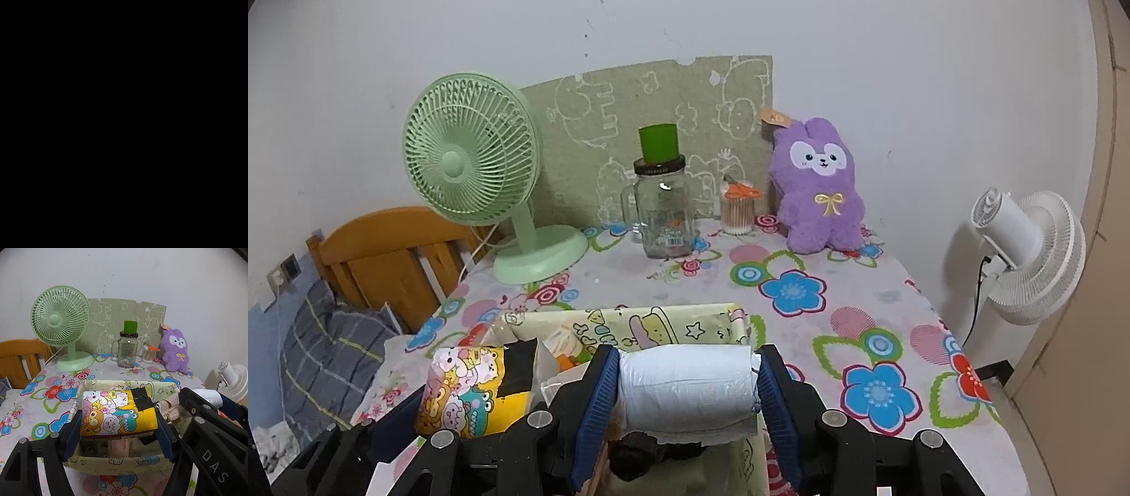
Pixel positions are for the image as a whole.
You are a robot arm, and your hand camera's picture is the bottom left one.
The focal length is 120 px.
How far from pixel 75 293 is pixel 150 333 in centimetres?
39.7

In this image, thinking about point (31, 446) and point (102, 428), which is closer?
point (31, 446)

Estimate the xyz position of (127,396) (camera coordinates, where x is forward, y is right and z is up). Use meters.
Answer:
(0.119, 0.004, -0.025)

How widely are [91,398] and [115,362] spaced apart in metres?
0.400

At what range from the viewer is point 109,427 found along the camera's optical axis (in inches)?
3.73

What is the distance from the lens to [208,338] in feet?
1.854

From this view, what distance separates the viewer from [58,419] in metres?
0.234

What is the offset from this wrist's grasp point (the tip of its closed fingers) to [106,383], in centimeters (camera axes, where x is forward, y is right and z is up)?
(9.2, -2.6, 2.4)

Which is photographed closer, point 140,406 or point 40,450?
point 40,450

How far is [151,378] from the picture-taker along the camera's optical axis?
0.427 m

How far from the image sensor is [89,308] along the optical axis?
0.316 metres

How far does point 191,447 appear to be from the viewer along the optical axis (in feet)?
0.158

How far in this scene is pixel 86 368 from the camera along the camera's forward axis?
0.453 meters

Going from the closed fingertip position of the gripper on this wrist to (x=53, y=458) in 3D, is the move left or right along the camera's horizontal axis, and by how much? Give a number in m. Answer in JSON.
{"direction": "left", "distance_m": 0.034}

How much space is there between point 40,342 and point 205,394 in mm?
668

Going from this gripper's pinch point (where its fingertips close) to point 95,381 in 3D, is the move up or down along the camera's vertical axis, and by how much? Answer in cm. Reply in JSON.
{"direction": "up", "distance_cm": 2.7}

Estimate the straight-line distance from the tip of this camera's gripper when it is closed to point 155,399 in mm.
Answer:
138

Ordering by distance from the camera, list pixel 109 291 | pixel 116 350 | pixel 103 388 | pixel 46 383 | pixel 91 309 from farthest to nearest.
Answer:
pixel 116 350 → pixel 91 309 → pixel 109 291 → pixel 46 383 → pixel 103 388

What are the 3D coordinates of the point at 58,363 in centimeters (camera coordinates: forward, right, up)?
(44.2, -27.6, 3.9)

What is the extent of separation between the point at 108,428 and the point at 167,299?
1.958 ft

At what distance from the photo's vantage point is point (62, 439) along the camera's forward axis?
0.211 ft

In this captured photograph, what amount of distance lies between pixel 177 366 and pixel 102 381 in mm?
376

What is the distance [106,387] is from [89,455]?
12.5 cm

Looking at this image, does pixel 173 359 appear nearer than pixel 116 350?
Yes

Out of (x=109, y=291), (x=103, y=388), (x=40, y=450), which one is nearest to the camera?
(x=40, y=450)

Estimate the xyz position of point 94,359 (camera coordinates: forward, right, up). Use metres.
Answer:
(0.528, -0.133, 0.058)

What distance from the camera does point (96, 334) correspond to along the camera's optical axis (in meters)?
0.545
